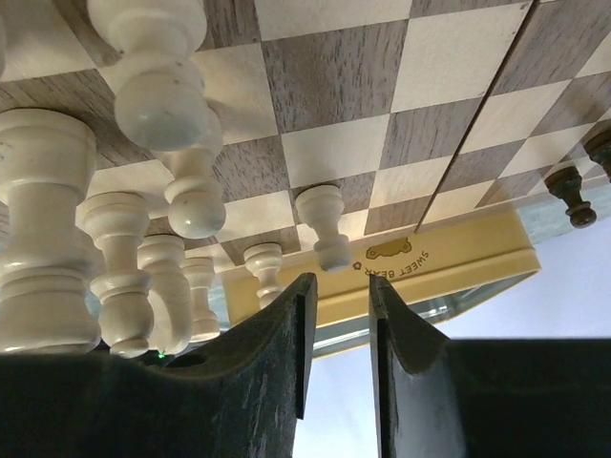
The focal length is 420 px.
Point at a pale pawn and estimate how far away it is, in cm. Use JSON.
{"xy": [326, 224], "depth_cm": 14.0}
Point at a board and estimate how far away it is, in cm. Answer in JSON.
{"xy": [328, 142], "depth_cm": 11.6}
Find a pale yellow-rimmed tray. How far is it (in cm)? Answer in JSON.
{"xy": [423, 262], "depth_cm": 22.4}
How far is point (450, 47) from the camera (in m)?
0.094
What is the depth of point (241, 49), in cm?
7.8
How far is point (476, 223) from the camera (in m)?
0.234
